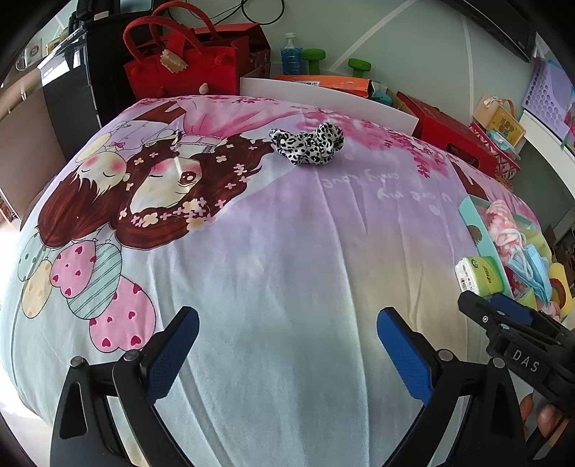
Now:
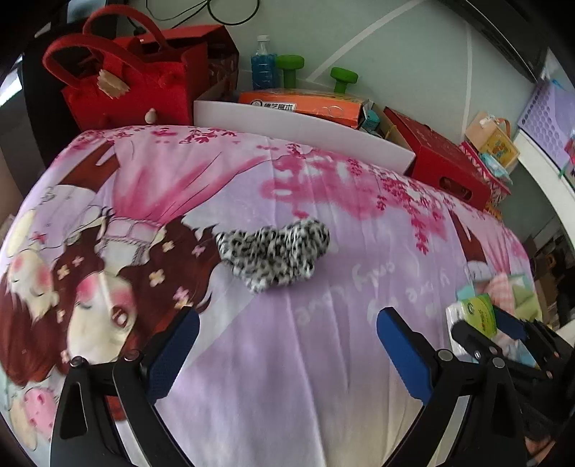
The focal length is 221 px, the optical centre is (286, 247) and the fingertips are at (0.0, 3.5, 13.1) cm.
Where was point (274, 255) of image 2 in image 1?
[306, 144]
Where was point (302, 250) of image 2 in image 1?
[324, 132]
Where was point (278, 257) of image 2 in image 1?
[309, 144]
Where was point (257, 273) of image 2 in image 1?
[294, 149]
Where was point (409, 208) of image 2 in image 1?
[413, 151]
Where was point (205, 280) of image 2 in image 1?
[257, 160]
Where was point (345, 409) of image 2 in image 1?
[366, 248]
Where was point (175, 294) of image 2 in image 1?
[235, 166]
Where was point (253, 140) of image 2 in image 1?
[288, 103]
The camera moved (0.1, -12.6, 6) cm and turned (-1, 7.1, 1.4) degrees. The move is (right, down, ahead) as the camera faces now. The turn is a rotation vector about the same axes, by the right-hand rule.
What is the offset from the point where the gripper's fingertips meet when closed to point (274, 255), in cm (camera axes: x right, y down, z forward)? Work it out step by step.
Same point in image 1: (306, 144)
Lens distortion: too large to triangulate
Depth ≈ 16.4 cm
Right of the camera = (x − centre x) × depth / focal length = (274 − 286) × 16.4 / 221 = -0.9 cm
Down from the camera = (y − centre y) × depth / focal length = (255 − 247) × 16.4 / 221 = 0.6 cm
Offset = (right, down, depth) − fingertips = (-0.9, 0.6, 16.4) − (0.0, 3.5, 13.1) = (-0.9, -2.9, 3.3) cm
Between the fingers? no
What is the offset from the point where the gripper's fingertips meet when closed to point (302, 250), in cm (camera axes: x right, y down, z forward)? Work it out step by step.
Same point in image 1: (324, 132)
Lens distortion: too large to triangulate
Depth ≈ 15.1 cm
Right of the camera = (x − centre x) × depth / focal length = (302 − 286) × 15.1 / 221 = 1.1 cm
Down from the camera = (y − centre y) × depth / focal length = (250 − 247) × 15.1 / 221 = 0.2 cm
Offset = (right, down, depth) − fingertips = (1.1, 0.2, 15.1) − (0.0, 3.5, 13.1) = (1.1, -3.3, 2.0) cm
Between the fingers? no
